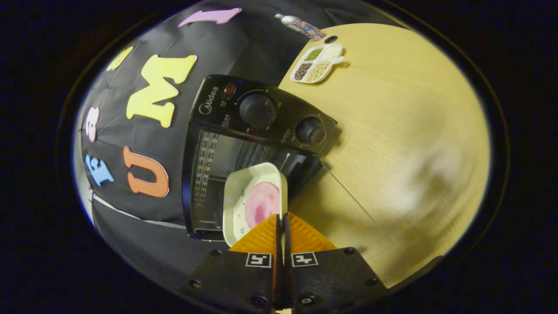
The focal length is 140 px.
**Question:** How far from the camera would you say pixel column 300, row 214 is? No need to be exact.
**Answer:** 241 millimeters

**Question:** Tell me the distance from the camera to pixel column 240, row 135. No need to be exact.
**Answer:** 141 millimeters

**Question:** which one is more distant pixel column 219, row 115 or pixel column 263, row 173
**Answer:** pixel column 263, row 173

**Question:** Depth reading at pixel column 289, row 145? No need to be exact.
**Answer:** 175 millimeters

**Question:** Pixel column 349, row 75 — depth? No need to be exact.
**Answer:** 191 millimeters

**Question:** If I'm looking through this camera, how far away is pixel column 331, row 126? No need to be exact.
**Answer:** 180 millimeters

**Question:** how far is it pixel column 349, row 75 to pixel column 240, row 135
No need to be exact.
**Answer:** 236 millimeters

